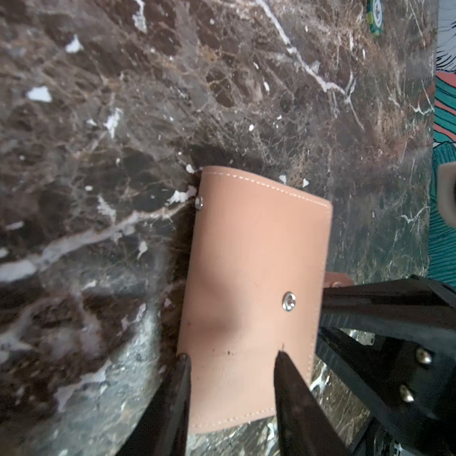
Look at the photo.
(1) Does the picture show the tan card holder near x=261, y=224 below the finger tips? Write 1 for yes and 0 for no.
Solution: 0.
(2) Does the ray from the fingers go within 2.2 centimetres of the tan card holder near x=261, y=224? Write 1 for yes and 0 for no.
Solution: 0
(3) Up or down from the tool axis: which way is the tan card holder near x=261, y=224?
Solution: Go up.
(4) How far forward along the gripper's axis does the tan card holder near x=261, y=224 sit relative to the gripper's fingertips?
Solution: 4.2 centimetres along the approach axis.
